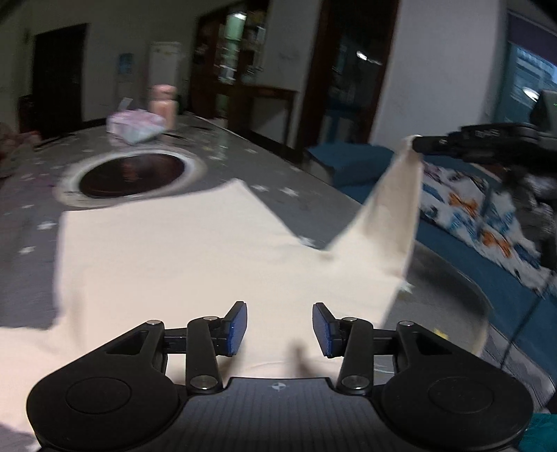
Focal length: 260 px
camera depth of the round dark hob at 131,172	445mm
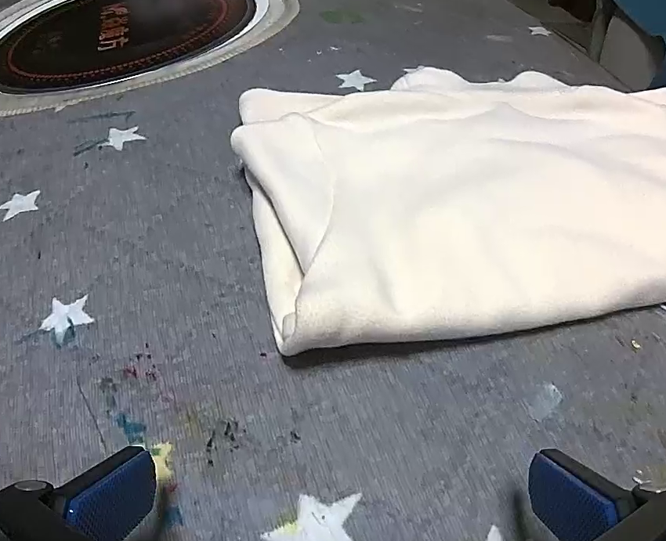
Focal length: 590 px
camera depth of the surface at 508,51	386mm
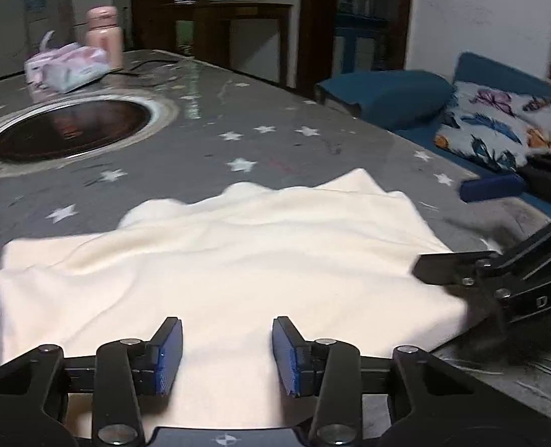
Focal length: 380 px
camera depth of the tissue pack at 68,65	558mm
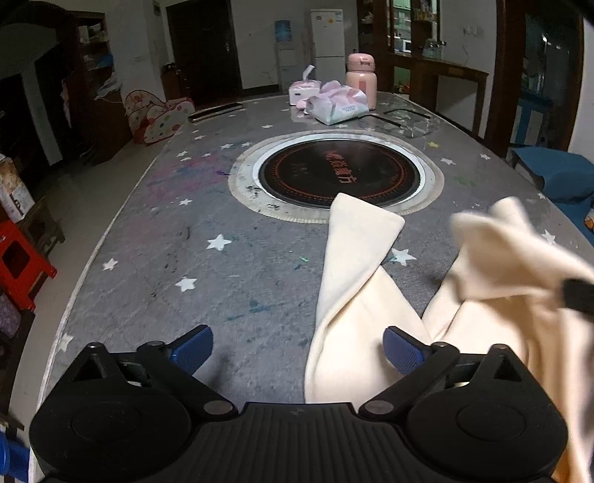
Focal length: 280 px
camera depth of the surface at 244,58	3503mm
